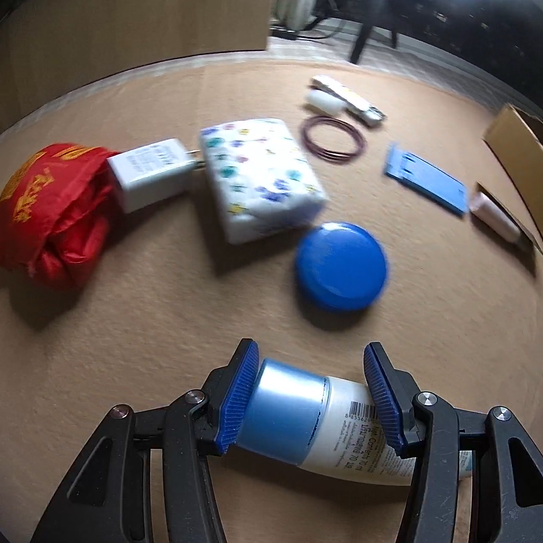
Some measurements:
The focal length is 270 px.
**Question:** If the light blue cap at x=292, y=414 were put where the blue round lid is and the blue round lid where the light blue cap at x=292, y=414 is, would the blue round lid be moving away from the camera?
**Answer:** no

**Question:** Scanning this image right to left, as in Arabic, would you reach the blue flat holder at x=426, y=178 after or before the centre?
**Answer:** before

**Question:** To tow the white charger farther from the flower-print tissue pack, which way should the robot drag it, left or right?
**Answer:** left

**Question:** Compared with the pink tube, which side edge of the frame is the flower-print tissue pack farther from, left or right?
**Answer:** right

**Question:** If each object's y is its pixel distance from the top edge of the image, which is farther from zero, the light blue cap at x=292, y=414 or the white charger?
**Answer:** the light blue cap

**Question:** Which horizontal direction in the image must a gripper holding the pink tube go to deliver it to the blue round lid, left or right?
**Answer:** left

